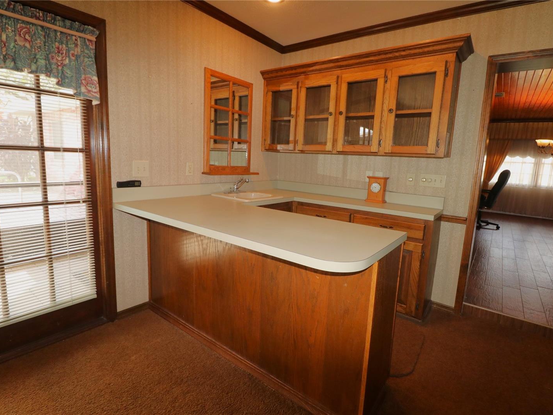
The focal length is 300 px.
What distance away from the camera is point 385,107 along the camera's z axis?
2303 millimetres

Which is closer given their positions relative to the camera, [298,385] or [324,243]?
[324,243]

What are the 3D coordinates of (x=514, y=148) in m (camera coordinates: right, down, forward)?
(6.12, -1.51, 7.29)

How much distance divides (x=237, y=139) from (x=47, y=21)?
4.95 feet

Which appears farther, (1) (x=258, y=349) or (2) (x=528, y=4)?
(2) (x=528, y=4)

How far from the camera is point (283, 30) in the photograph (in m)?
2.81

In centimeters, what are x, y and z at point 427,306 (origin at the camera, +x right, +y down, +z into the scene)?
(124, 81, 235)

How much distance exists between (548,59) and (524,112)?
5.12m

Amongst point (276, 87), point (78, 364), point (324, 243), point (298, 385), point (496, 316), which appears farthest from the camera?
point (276, 87)

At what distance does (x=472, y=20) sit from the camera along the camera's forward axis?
2.18 metres

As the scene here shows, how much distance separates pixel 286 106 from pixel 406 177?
4.41 ft

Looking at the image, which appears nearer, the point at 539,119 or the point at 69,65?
the point at 69,65

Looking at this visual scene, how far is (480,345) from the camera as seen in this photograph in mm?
1969

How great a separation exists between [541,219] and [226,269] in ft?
28.5

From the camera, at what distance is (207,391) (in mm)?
1559

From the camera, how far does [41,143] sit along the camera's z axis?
5.80 ft

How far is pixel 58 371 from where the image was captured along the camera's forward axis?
5.54 ft

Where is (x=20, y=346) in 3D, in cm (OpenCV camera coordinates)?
(-151, 82, 181)

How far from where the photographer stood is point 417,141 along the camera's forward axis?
224cm

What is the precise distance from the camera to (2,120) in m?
1.62

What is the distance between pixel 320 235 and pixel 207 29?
2104mm

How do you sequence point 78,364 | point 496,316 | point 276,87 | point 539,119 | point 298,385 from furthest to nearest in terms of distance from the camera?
1. point 539,119
2. point 276,87
3. point 496,316
4. point 78,364
5. point 298,385

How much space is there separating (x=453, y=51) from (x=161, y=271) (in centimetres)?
260
